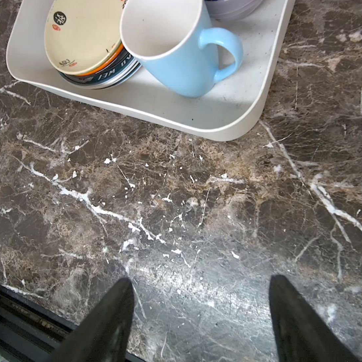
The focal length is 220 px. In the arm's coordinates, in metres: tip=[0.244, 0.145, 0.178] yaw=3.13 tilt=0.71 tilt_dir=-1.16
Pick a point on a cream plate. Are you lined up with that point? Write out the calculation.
Cream plate: at (88, 17)
Where the gripper would land, going straight down: (249, 235)
Error right in the image ~ -0.213 m
Error up in the image ~ 0.283 m
Image right, in the arm's axes = (cos(yaw), sin(yaw)) = (cos(3.13), sin(3.13)) = (-1.000, 0.012)
Image up, in the arm's axes = (-sin(yaw), cos(yaw)) = (-0.012, -1.000)
Move = error right * image right + error up * image up = -0.213 * (-1.000, 0.012) + 0.283 * (-0.012, -1.000) = (0.210, -0.286) m
New position = tip + move = (0.244, 0.145) + (0.210, -0.286) = (0.454, -0.141) m
Distance to move = sqrt(0.210**2 + (-0.286)**2) = 0.355 m
Lined up (within 0.02 m)? 0.355 >= 0.02, so no
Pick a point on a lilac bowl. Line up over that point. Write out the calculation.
Lilac bowl: at (245, 3)
Where the gripper would land, going straight down: (249, 235)
Error right in the image ~ 0.012 m
Error up in the image ~ 0.228 m
Image right, in the arm's axes = (cos(yaw), sin(yaw)) = (cos(3.13), sin(3.13)) = (-1.000, 0.012)
Image up, in the arm's axes = (-sin(yaw), cos(yaw)) = (-0.012, -1.000)
Move = error right * image right + error up * image up = 0.012 * (-1.000, 0.012) + 0.228 * (-0.012, -1.000) = (-0.015, -0.228) m
New position = tip + move = (0.244, 0.145) + (-0.015, -0.228) = (0.229, -0.083) m
Distance to move = sqrt((-0.015)**2 + (-0.228)**2) = 0.228 m
Lined up before the move (within 0.02 m)? 0.228 >= 0.02, so no
